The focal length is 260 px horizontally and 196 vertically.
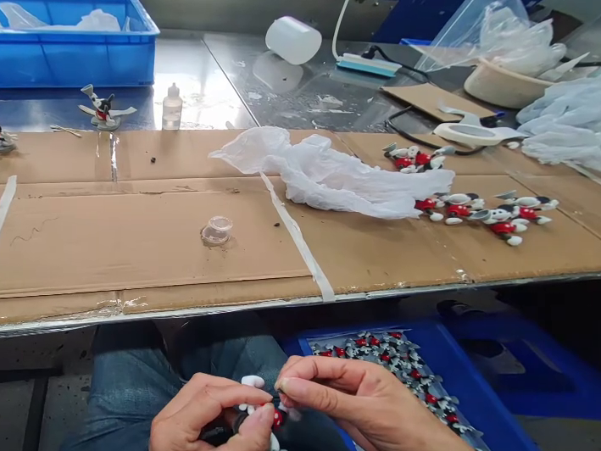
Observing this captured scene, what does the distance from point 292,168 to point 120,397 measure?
49.7 centimetres

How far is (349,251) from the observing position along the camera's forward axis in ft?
1.332

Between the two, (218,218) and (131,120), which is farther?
(131,120)

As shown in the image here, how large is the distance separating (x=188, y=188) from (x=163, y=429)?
1.141 ft

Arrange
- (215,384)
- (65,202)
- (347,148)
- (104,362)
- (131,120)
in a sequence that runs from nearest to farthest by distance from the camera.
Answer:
(215,384), (65,202), (104,362), (131,120), (347,148)

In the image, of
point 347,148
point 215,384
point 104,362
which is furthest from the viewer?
point 347,148

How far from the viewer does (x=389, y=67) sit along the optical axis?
972mm

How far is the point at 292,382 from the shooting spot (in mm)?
192

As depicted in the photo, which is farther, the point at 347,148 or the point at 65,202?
the point at 347,148

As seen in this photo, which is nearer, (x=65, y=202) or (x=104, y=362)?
(x=65, y=202)

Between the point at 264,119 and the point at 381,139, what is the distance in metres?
0.242

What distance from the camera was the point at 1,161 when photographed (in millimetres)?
263

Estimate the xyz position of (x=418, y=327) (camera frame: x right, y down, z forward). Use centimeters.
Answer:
(30.5, 39.1, 95.1)

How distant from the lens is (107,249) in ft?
0.816

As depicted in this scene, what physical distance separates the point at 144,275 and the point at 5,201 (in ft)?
0.773

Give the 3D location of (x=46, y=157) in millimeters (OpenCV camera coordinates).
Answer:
(-364, -149, 301)

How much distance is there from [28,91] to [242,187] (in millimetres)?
532

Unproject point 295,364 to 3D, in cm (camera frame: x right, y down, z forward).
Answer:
(-0.2, 14.3, 21.5)

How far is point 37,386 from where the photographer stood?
43.6 cm

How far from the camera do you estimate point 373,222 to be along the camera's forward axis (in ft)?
1.552

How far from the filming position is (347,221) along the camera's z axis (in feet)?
1.477

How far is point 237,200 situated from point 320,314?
785mm

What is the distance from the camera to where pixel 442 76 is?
1.135 meters
